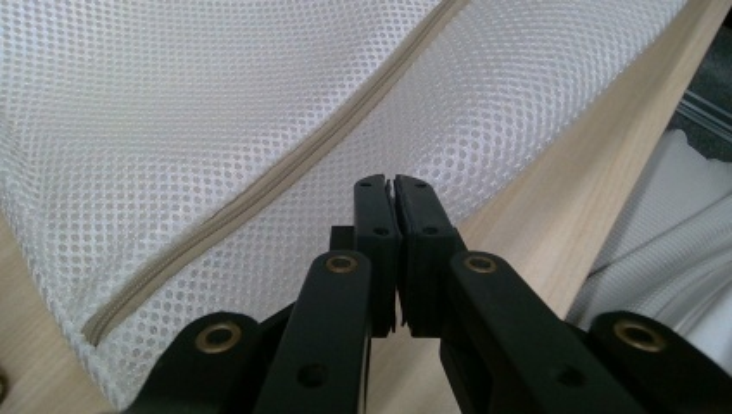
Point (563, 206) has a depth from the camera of 6.7 inches.
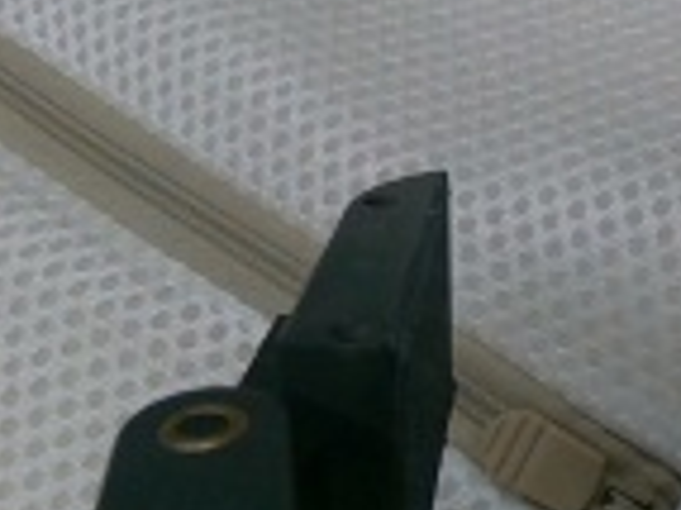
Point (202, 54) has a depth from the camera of 6.9 inches.
